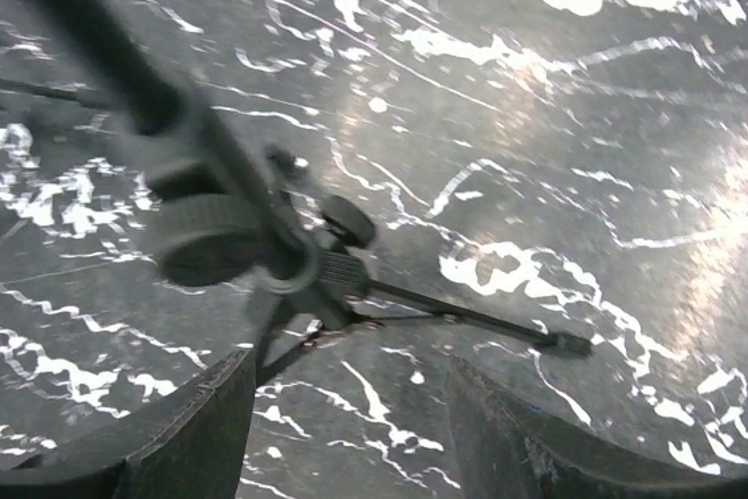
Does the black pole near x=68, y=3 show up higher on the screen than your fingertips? Yes
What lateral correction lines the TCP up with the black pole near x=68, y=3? Left 3.6 centimetres
